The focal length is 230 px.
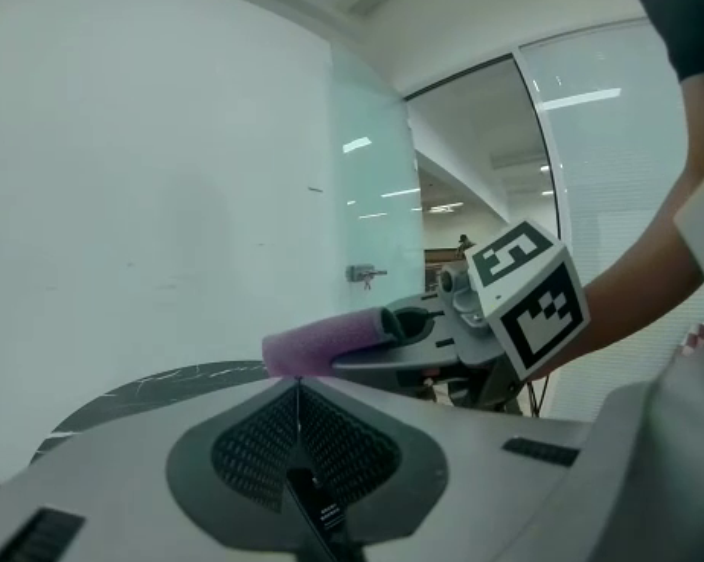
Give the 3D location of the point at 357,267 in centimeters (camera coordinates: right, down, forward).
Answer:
(2.4, -5.8, 99.0)

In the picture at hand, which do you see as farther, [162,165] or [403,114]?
[403,114]

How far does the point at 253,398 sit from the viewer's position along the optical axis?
8.2 cm

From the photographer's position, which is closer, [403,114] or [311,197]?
[311,197]

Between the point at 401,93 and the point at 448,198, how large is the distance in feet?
10.311

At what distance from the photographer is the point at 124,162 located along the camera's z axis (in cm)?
43.8

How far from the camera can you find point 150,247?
1.752ft

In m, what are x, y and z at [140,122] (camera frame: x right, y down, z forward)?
(-0.664, -0.532, 0.450)

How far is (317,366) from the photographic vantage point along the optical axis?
0.177 m

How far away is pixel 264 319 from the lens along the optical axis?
83.9 cm

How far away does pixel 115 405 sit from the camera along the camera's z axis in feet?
1.102

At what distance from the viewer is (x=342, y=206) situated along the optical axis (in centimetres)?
110.7

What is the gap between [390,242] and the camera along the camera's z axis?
1381 mm

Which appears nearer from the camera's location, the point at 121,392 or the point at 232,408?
the point at 232,408

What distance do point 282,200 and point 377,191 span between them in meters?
0.619

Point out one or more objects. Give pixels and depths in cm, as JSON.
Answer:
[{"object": "cloth", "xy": [322, 343], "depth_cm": 17.8}]

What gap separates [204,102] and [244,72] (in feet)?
0.877

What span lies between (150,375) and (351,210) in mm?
1111
